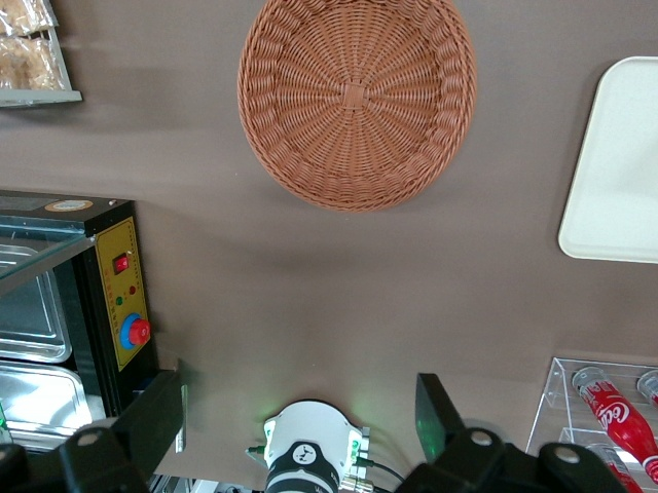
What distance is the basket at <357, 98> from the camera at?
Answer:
53.0 cm
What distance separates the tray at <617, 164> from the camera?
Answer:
53.0 cm
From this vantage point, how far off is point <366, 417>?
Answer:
74.0 cm
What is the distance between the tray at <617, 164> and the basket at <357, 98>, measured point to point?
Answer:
35.9 cm
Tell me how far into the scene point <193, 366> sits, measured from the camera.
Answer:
74.1 cm
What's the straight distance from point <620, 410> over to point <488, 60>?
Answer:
51.4 cm
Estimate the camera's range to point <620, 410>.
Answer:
55.9 cm
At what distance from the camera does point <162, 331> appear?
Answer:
71.8 cm
